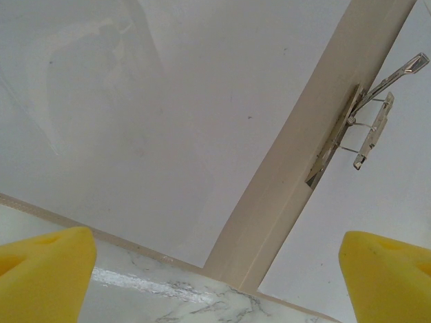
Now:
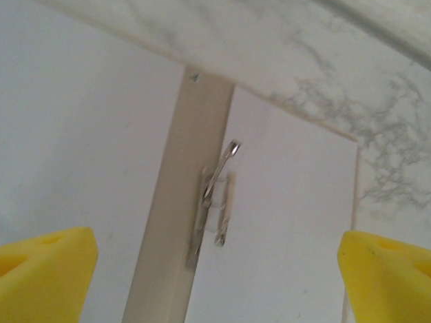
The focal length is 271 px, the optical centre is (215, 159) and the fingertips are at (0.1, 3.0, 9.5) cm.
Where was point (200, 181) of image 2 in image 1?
[353, 93]
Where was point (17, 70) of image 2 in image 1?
out of view
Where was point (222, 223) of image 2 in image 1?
[367, 146]
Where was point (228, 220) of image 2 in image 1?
[373, 145]
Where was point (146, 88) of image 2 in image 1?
out of view
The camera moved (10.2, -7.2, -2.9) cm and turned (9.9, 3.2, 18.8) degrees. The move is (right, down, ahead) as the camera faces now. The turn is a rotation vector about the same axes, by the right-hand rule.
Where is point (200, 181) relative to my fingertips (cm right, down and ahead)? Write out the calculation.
Same point in image 1: (353, 93)
Lens distortion: small
Without the rotation = (353, 93) rotated by (-9.9, -3.2, -18.8) degrees = (311, 106)
Parallax in x = 311 - 200 = 111 px
Pixels from centre = 311 - 215 = 96 px
Depth = (focal length * move right - pixels from centre * move ahead) / parallax = (271 * 10.2 - 96 * (-2.9)) / 111 = (2764.2 - (-278.4)) / 111 = 3042.6 / 111 = 27.4 cm
Right of the camera = (x - centre x) * depth / focal length = (200 - 215) * 27.4 / 271 = -1.5 cm
Down from the camera = (y - centre y) * depth / focal length = (181 - 159) * 27.4 / 271 = 2.2 cm
From the fingertips = (right, down, depth) - fingertips = (-1.5, 2.2, 27.4) - (0.1, 3.0, 9.5) = (-1.6, -0.8, 17.9) cm
Would closing now pinch that exact spot? no
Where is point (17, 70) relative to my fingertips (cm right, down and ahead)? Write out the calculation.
Same point in image 1: out of view, so can't triangulate
Estimated depth ≈ 21.8 cm
Right of the camera ≈ -16.2 cm
Down from the camera ≈ -7.2 cm
From the fingertips = (right, down, depth) - fingertips = (-16.2, -7.2, 21.8) - (0.1, 3.0, 9.5) = (-16.3, -10.2, 12.3) cm
Would closing now pinch that exact spot? no
